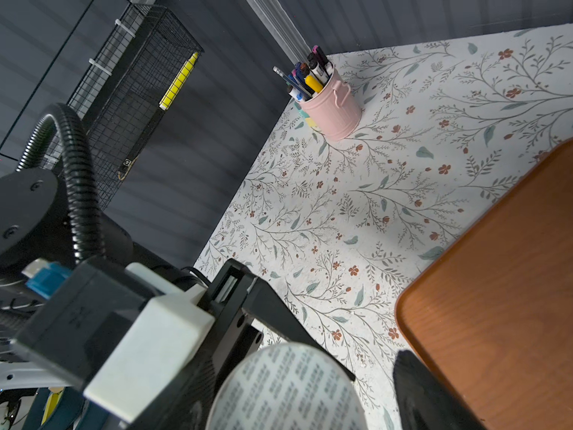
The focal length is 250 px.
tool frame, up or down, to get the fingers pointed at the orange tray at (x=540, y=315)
down
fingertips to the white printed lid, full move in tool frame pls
7 mm left; 2 mm down; 12 mm back
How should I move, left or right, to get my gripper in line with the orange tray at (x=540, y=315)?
right
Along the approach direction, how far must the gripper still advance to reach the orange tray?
130 mm
